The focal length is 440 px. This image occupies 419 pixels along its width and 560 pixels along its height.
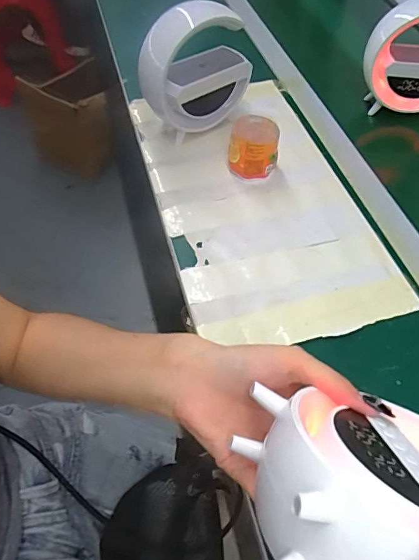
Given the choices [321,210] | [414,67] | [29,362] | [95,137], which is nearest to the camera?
[29,362]

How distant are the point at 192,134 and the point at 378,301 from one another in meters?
0.339

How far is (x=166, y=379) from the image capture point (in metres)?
0.304

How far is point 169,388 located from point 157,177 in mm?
349

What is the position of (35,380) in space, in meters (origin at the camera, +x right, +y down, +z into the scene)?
(-0.151, 0.087, 0.397)

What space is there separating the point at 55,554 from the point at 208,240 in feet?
1.105

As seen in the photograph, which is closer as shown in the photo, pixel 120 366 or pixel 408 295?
pixel 120 366

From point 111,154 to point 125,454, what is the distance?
119.9 centimetres

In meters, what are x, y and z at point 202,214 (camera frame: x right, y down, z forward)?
(-0.008, -0.080, 0.536)

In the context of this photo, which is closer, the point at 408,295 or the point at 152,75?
the point at 408,295

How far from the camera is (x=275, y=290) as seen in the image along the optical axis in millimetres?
475

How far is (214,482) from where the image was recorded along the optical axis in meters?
0.499

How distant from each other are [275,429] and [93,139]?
1.444m

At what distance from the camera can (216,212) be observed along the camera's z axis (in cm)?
53.8

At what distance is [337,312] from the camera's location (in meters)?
0.455

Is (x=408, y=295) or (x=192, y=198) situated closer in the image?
(x=408, y=295)

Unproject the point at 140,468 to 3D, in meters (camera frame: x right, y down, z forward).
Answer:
(-0.076, 0.208, 0.509)

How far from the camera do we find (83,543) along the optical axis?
1.541ft

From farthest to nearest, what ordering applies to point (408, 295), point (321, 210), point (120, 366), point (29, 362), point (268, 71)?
point (268, 71) → point (321, 210) → point (408, 295) → point (29, 362) → point (120, 366)

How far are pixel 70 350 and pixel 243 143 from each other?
12.07 inches

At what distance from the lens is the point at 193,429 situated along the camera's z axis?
0.288m

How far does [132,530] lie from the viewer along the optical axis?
46.2 cm

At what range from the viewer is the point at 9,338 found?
15.44 inches
